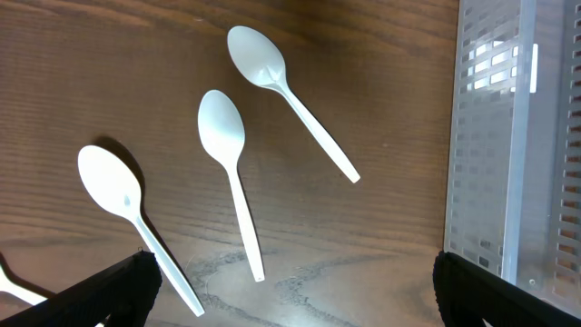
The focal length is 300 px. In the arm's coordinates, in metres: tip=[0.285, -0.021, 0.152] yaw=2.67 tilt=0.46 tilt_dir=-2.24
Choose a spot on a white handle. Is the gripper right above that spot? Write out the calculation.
White handle: pixel (242, 213)
Where the gripper would land: (273, 201)
Offset right in the image ≈ -0.026 m
Offset up in the image ≈ -0.011 m
Image right, in the arm's axes = (cos(yaw), sin(yaw)) = (cos(2.67), sin(2.67)) = (-0.891, 0.454)
Image up, in the arm's axes = (-sin(yaw), cos(yaw)) = (-0.454, -0.891)
Move = offset right × image right + offset up × image up = -0.026 × (-0.891, 0.454) + (-0.011) × (-0.454, -0.891) = (0.028, -0.002) m
Goal = tip + move = (0.285, -0.021) + (0.028, -0.002) = (0.313, -0.023) m
Length of the move = √(0.028² + (-0.002)²) = 0.028 m
Lined up (within 0.02 m)? 0.028 ≥ 0.02, so no
